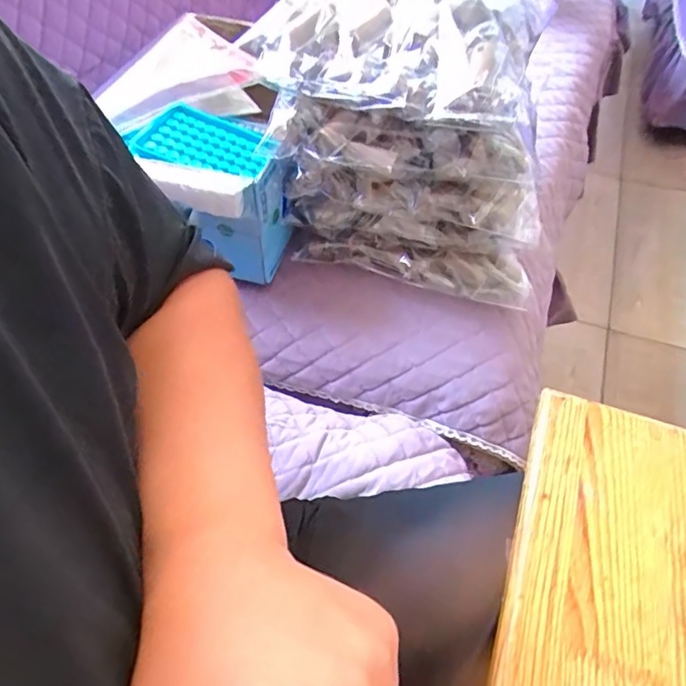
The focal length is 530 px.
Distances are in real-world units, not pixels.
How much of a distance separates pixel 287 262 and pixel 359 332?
4.52 inches

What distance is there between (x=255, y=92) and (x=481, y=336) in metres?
0.402

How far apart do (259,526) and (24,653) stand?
0.085 m

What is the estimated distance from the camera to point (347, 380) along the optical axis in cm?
58.2

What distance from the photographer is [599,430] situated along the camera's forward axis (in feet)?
1.227

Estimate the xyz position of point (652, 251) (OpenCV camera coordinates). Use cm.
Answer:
(90.2, -26.7, 155.6)

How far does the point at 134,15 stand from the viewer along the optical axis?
0.728 metres

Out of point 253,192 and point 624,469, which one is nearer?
point 624,469

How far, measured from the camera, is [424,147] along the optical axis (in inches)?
20.11

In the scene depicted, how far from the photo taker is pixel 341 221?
57.0cm

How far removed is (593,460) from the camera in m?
0.359

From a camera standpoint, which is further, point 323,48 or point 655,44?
point 655,44

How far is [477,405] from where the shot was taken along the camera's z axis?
0.567 m

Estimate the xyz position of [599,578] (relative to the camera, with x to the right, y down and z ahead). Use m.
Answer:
(0.151, 0.139, 0.314)

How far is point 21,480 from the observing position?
0.162 meters

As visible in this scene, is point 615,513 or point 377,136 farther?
point 377,136

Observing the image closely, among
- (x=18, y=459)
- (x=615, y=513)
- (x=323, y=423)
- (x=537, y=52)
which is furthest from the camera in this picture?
(x=537, y=52)

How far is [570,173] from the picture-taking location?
920mm

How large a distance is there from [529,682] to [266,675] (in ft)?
0.624

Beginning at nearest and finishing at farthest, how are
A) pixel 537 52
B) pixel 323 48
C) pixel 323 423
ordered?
pixel 323 48
pixel 323 423
pixel 537 52

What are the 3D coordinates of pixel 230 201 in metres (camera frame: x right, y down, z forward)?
(-0.103, -0.130, 0.492)

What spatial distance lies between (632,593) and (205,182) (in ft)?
1.485

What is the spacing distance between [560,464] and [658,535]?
0.068 m
